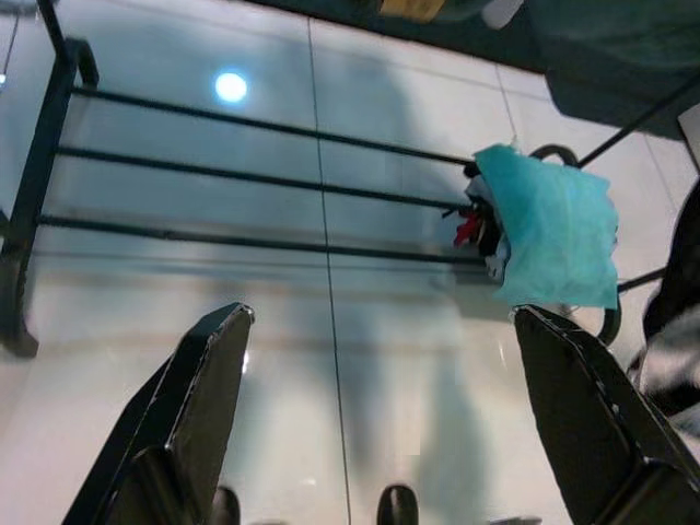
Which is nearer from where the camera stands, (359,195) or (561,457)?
(561,457)

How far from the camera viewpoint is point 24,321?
546 mm

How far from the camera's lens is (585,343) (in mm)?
86

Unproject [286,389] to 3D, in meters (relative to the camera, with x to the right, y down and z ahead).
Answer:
(-0.106, 0.203, 0.690)

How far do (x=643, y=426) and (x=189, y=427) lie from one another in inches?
2.89

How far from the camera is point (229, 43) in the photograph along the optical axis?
0.852m

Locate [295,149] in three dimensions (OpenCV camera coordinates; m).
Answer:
(-0.108, -0.209, 0.827)

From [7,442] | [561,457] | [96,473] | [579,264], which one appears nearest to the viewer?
[96,473]

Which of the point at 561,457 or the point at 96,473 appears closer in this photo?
the point at 96,473

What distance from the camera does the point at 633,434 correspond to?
69 millimetres

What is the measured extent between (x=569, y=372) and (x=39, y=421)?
2.259 ft

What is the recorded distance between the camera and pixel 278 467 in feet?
2.129

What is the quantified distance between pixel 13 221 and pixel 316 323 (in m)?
0.435

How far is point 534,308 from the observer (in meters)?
0.109

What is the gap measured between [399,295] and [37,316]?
22.08 inches

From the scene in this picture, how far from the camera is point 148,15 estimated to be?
0.813m

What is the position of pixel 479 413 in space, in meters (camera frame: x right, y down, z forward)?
(0.227, 0.276, 0.789)

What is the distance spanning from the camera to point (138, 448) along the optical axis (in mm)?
65

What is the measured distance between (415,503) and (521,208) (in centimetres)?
51.1

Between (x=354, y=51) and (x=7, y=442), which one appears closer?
(x=7, y=442)

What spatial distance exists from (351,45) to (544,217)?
1.803 feet

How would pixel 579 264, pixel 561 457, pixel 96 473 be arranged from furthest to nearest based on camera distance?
pixel 579 264 → pixel 561 457 → pixel 96 473

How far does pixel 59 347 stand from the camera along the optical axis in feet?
1.968
